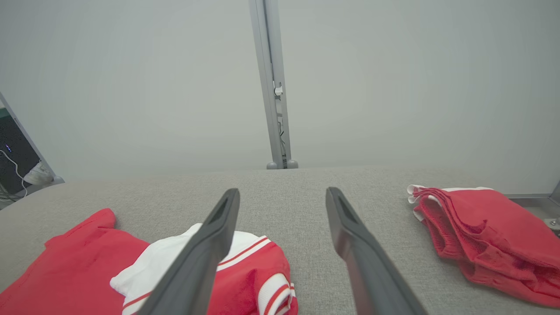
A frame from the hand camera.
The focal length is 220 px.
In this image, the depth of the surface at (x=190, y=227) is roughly 0.320 m.
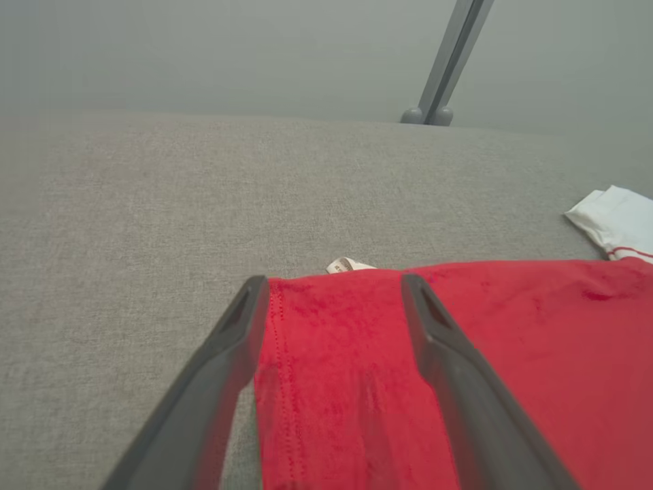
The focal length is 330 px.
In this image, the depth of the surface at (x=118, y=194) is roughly 0.236 m.
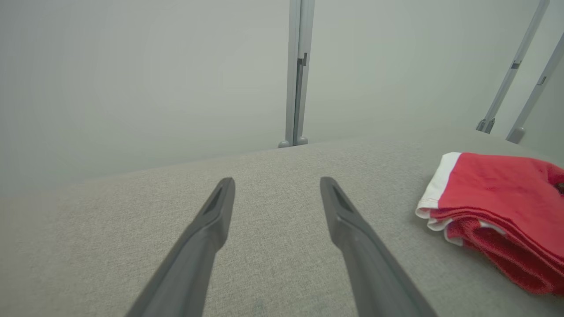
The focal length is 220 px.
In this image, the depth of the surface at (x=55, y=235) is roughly 0.221 m.
